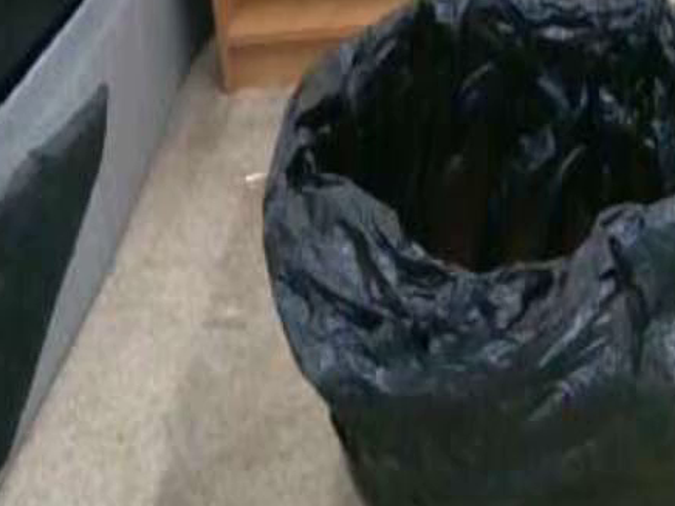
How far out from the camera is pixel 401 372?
11.12 inches

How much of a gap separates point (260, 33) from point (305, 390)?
20.23 inches

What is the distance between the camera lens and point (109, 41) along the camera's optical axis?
0.831 meters

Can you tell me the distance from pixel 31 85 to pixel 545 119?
49.1 cm

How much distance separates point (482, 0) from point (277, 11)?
2.195 ft

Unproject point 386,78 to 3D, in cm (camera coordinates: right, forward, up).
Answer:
(3.0, 45.5, 8.0)

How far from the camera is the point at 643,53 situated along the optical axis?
0.456m

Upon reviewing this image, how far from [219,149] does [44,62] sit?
27.8 cm

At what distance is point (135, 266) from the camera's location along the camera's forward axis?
0.830 m

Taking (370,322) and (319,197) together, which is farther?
(319,197)

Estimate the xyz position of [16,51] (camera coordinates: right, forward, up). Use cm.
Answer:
(-31.1, 71.8, 14.7)

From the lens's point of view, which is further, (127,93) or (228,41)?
(228,41)

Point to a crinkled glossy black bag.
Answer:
(525,262)

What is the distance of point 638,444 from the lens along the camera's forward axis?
0.905 ft

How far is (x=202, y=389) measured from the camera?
2.277 ft

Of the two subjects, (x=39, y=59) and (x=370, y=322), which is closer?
(x=370, y=322)

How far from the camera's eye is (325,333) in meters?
0.300

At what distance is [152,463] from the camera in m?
0.642
